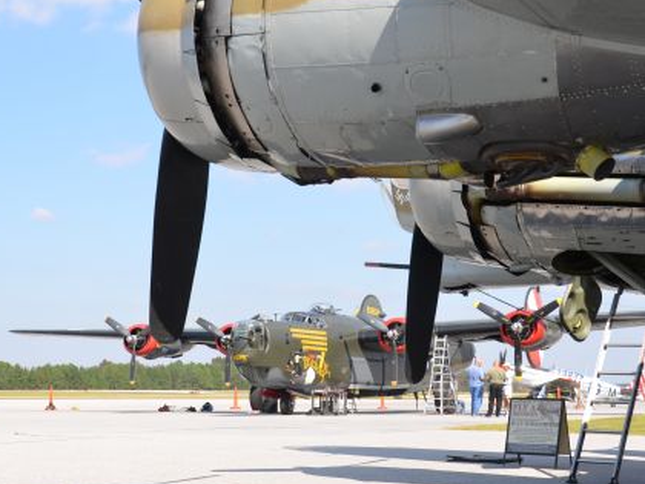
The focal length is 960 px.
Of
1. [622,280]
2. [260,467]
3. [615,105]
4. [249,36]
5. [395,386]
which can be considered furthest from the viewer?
[395,386]

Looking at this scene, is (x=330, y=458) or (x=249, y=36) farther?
(x=330, y=458)

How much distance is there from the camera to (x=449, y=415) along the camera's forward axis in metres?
31.1

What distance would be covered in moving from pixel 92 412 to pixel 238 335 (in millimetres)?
5071

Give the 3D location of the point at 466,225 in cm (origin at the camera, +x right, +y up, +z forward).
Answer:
(130, 15, 869)

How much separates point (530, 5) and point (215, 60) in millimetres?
1828

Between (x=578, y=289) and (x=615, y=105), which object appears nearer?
(x=615, y=105)

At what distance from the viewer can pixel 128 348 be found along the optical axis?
34.0 m

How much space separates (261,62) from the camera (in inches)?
186

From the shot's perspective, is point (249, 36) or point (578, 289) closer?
point (249, 36)

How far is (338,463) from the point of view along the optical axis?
37.5 ft

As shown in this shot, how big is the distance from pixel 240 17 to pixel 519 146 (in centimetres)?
154

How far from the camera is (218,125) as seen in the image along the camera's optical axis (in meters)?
5.07

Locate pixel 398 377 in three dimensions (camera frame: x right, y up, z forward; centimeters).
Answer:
(266, -473, 3354)

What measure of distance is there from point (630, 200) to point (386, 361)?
84.6ft

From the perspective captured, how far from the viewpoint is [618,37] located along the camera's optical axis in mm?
3695

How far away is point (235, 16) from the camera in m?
4.81

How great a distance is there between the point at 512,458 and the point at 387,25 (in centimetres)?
876

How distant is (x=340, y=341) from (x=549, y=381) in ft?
80.1

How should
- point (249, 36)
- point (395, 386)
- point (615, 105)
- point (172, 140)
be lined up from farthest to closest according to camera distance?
1. point (395, 386)
2. point (172, 140)
3. point (249, 36)
4. point (615, 105)

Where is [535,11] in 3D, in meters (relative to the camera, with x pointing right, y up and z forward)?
(0.83, 0.90, 3.72)

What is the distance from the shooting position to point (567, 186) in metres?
7.84

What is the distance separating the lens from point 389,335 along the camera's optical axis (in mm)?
31191
